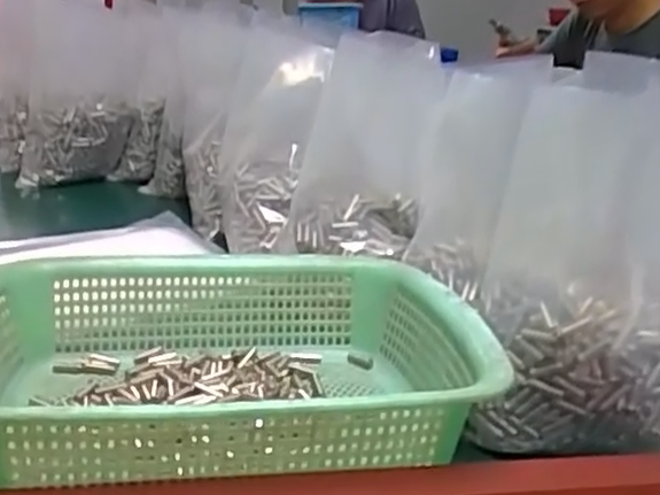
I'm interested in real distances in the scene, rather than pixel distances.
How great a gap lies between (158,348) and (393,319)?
0.167 metres

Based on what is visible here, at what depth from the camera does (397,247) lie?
61.3 centimetres

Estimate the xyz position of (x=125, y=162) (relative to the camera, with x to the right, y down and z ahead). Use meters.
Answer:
(-0.270, -0.111, 1.014)

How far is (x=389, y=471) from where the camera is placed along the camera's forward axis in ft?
1.233

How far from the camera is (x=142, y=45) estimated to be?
45.76 inches

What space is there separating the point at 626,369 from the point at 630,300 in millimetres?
49

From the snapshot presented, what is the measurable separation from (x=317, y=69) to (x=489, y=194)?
265 millimetres

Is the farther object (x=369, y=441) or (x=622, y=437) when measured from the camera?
(x=622, y=437)

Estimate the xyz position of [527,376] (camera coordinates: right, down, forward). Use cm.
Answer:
(11.4, 7.4, 43.9)

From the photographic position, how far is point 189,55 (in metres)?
1.134

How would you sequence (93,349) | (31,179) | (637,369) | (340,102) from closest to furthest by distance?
(637,369)
(93,349)
(340,102)
(31,179)

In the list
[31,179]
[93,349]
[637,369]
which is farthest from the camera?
[31,179]

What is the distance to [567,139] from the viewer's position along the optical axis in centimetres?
51.4

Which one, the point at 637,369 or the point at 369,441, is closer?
the point at 369,441

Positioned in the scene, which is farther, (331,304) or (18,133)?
(18,133)

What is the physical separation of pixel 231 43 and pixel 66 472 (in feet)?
2.746

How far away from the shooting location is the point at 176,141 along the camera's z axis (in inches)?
36.97

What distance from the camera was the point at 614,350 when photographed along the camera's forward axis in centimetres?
41.2

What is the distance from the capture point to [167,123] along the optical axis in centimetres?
95.7

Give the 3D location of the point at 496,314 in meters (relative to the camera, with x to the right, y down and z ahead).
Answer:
(0.099, 0.040, 0.453)

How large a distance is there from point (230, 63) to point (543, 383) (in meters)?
0.811

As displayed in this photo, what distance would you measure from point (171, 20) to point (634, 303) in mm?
822

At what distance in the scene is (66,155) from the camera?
956 millimetres
